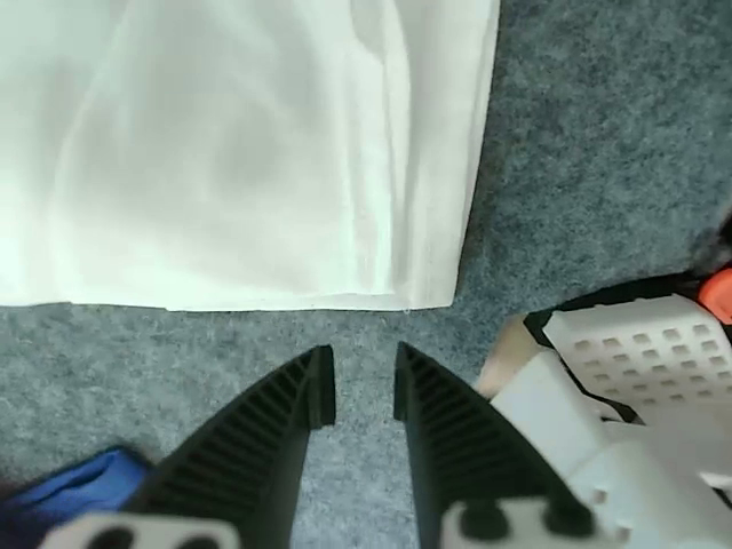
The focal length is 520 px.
1. What is the distance between the camera and point [435, 296]? Measure in centimetres. Use a full sentence.
The camera's distance to point [435, 296] comes out to 18.9cm.
2. Guess how far point [679, 411] is from the lens. Measure in centimetres. Use a full sentence.
From the lens, point [679, 411] is about 19.8cm away.
3. Are the camera and the blue cloth seen at [70, 485] separated by more than 40cm? Return a boolean.
False
4. Please report the distance between the lens and point [459, 183]. Measure in centimetres. Use a full sentence.
By my estimate, point [459, 183] is 17.3cm from the camera.
5. What distance is point [363, 374] from the camera at? Measure in centimetres. Use a full sentence.
Along the camera's viewing axis, point [363, 374] is 20.4cm out.
6. What distance separates point [502, 328] from the camera? Measure in centimetres. Use a full sentence.
The z-distance from the camera to point [502, 328] is 19.9cm.
